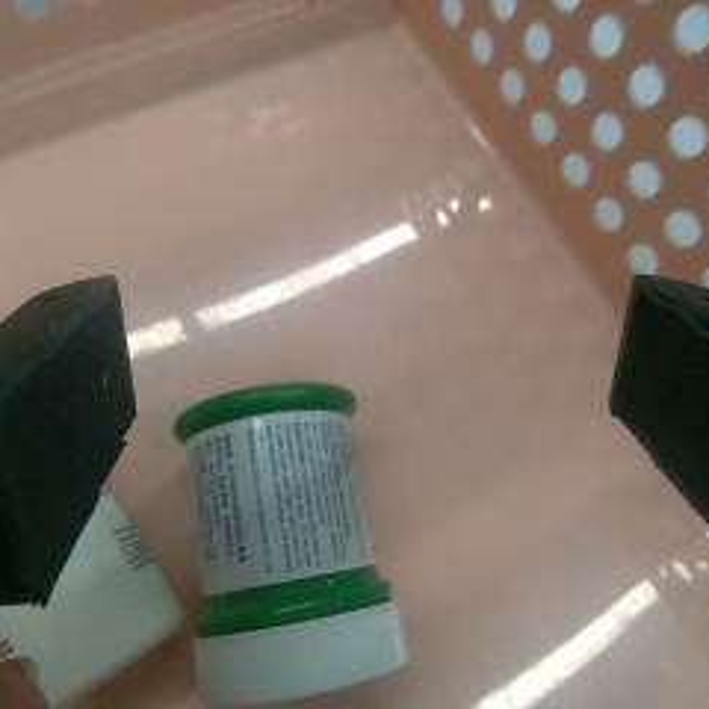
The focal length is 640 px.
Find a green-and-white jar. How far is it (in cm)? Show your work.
Location: (282, 515)
Edges: (201, 557), (366, 524)
Size in pixels = √((366 − 201)² + (557 − 524)²) = 168 px
Actual size ≈ 3.1 cm
Depth = focal length × actual size / size in pixels = 640 × 3.1 / 168 = 11.8 cm
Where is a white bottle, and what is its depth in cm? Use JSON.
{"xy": [90, 621], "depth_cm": 11.2}
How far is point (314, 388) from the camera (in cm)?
12.1
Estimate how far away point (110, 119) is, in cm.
17.7
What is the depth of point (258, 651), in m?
0.106
